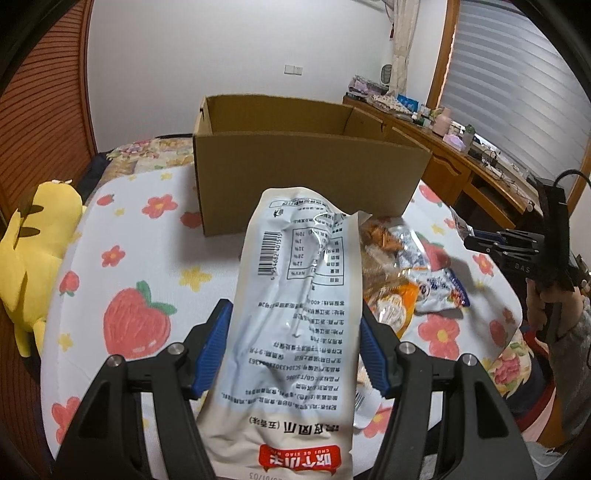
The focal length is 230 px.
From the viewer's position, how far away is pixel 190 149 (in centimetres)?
105.8

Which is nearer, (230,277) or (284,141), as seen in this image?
(284,141)

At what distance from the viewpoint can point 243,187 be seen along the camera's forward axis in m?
0.231

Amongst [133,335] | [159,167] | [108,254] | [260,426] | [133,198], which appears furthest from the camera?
[159,167]

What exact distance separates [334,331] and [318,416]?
39 millimetres

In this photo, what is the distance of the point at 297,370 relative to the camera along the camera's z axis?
86mm

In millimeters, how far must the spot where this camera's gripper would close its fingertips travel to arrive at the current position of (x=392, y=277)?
127

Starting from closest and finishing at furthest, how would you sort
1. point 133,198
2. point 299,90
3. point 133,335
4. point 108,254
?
point 133,335
point 108,254
point 133,198
point 299,90

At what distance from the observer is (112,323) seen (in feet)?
0.517

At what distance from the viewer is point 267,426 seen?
0.068m

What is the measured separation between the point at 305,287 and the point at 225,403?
0.066 meters

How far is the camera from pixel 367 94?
5.673 feet

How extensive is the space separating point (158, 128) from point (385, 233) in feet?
7.168

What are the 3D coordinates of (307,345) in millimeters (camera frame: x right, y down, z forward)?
(6, 44, 93)

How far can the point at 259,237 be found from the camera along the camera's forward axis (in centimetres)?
12.5

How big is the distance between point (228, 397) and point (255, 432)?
1.9 centimetres

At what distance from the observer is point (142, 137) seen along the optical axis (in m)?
1.594

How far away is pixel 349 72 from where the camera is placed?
1.780 metres

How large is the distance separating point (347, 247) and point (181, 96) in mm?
2141

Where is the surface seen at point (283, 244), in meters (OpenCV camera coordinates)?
(-0.006, 0.000, 0.122)

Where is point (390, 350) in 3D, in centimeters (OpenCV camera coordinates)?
(3.6, 4.0, 7.3)

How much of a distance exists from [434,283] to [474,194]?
1.248 meters

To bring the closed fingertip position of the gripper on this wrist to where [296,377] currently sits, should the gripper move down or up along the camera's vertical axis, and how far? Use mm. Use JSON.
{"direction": "down", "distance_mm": 21}

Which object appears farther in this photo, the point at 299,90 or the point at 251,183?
the point at 299,90

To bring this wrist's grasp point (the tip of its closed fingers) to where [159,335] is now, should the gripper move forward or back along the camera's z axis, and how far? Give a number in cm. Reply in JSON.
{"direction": "forward", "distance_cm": 3.5}

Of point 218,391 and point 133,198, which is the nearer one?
point 218,391

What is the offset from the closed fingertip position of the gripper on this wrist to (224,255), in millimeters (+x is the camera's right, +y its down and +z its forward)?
(-77, -23, 114)
